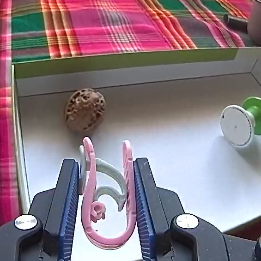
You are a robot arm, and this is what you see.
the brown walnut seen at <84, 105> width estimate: 2.7 cm
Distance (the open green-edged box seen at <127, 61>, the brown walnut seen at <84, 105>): 5.9 cm
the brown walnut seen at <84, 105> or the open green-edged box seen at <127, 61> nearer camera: the brown walnut
